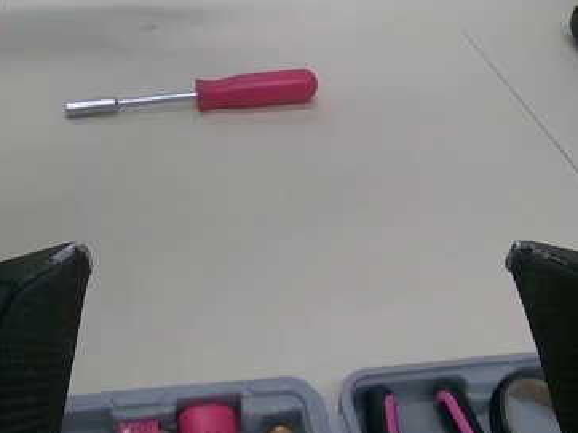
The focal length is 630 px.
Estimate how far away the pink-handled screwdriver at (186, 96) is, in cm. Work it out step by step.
Physical size ≈ 17.1 cm
Endpoints: (65, 109), (316, 84)
Size in pixels = √((316 - 65)² + (109 - 84)²) = 252 px
Distance from the camera = focal length × physical size / size in pixels = 630 × 17.1 / 252 = 42.8 cm
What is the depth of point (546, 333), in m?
0.09
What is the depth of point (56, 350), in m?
0.09
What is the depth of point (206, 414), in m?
0.26
